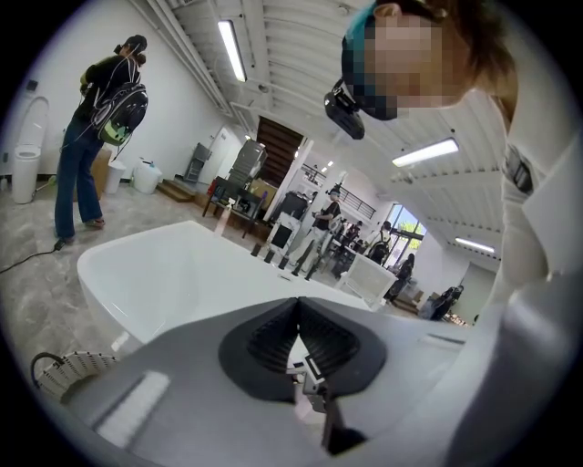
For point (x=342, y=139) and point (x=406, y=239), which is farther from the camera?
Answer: Point (x=406, y=239)
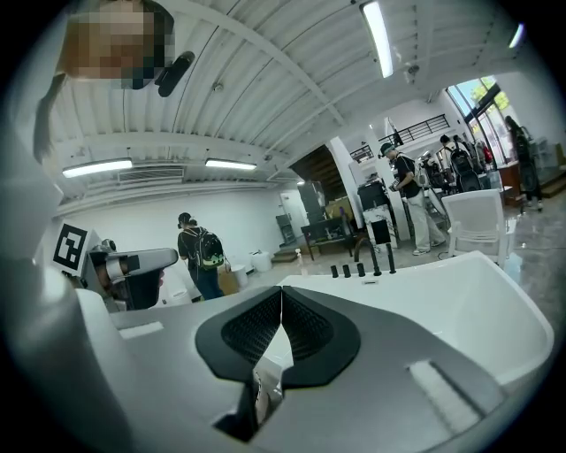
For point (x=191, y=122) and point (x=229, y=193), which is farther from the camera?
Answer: Point (x=229, y=193)
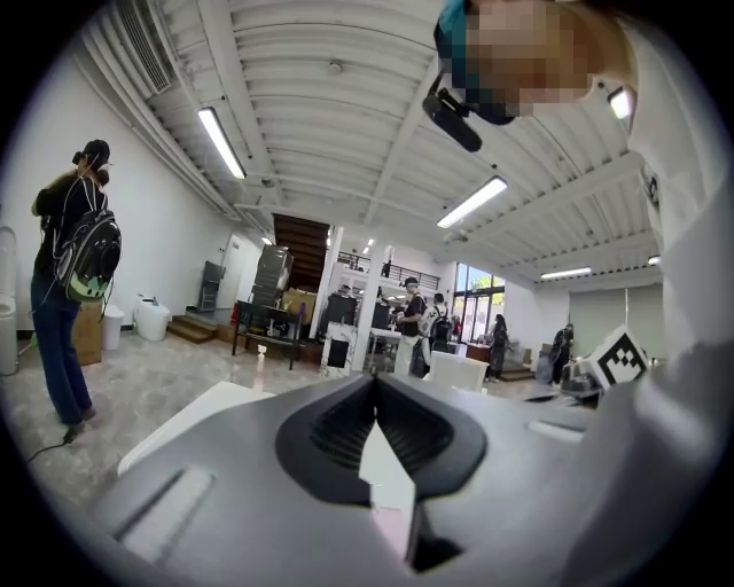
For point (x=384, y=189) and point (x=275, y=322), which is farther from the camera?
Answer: Point (x=275, y=322)
